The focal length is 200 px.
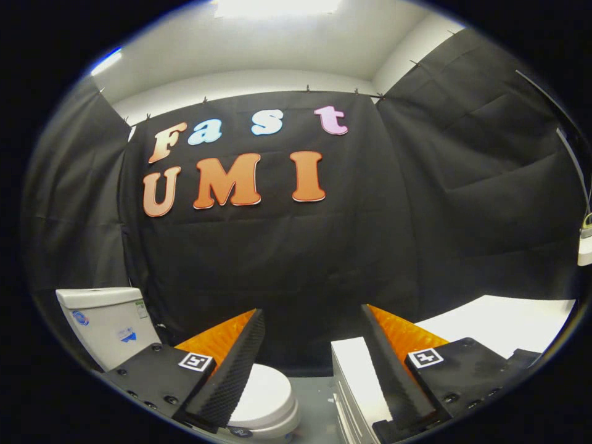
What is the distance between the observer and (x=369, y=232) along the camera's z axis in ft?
3.38

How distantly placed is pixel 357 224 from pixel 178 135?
149.1cm

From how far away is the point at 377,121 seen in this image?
3.678ft

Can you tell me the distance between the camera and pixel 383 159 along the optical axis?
1.07 meters

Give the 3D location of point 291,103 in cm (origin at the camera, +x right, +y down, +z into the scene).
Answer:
(-5.5, -98.0, 118.5)

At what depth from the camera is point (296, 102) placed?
1185 mm

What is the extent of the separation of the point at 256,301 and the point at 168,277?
2.110 ft

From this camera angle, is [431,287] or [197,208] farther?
[197,208]

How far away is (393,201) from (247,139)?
1001 mm

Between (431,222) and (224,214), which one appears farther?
(224,214)

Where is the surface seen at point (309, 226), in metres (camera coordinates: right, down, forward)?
(0.070, 0.028, 1.054)

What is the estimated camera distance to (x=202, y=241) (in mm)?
1082

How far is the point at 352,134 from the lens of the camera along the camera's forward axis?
1.13 metres

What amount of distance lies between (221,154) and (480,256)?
1.60m

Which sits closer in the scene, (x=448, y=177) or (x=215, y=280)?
(x=448, y=177)

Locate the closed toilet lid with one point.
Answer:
(264,394)

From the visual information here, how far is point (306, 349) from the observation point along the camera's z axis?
3.177 feet

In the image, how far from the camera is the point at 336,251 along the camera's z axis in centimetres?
103.2
